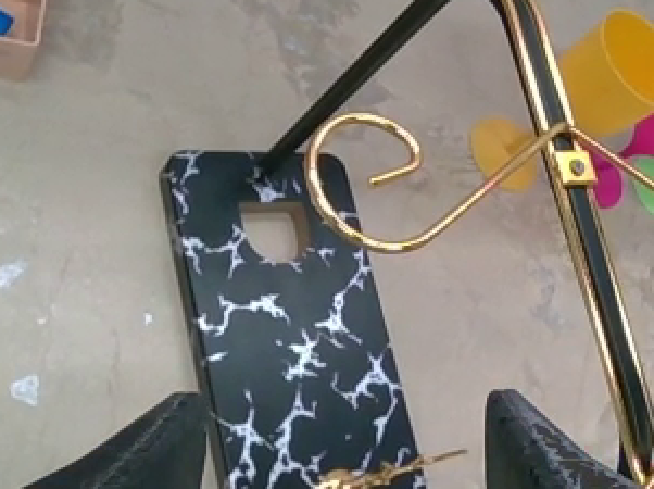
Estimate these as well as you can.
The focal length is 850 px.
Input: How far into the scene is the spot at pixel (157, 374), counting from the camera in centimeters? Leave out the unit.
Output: 53.1
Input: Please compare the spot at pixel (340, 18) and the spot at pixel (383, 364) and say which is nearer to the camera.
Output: spot at pixel (383, 364)
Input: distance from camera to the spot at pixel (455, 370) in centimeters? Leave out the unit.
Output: 64.1
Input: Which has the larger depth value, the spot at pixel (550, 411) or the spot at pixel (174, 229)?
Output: spot at pixel (550, 411)
